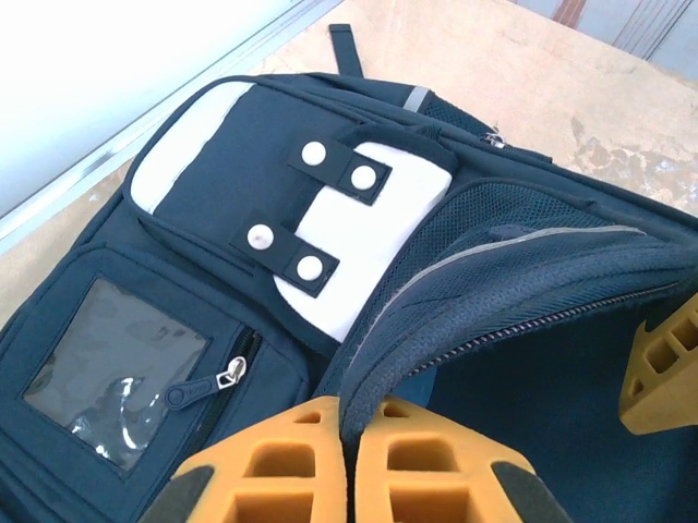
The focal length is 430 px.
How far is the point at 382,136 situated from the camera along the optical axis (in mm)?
264

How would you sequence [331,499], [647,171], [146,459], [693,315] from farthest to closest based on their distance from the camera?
[647,171] → [146,459] → [693,315] → [331,499]

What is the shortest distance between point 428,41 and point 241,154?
1.071 feet

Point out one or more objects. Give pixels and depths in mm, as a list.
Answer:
- bag [218,131]: 289 mm

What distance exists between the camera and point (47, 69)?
33.4 cm

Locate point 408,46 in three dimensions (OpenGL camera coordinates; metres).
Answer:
(0.073, 0.244, -0.485)

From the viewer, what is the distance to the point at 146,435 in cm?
20.8

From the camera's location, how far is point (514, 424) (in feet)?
0.70

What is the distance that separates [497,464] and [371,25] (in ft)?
1.76

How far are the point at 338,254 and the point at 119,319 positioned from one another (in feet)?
0.41

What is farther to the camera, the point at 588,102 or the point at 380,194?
the point at 588,102

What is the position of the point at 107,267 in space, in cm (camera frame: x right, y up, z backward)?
(-13.7, -0.5, -24.3)

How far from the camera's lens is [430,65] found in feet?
1.55

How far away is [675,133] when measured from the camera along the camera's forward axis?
0.44m

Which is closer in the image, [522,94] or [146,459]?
[146,459]

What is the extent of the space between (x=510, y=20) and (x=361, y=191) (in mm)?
423

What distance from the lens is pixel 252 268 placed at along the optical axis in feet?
0.73

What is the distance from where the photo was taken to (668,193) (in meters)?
0.40
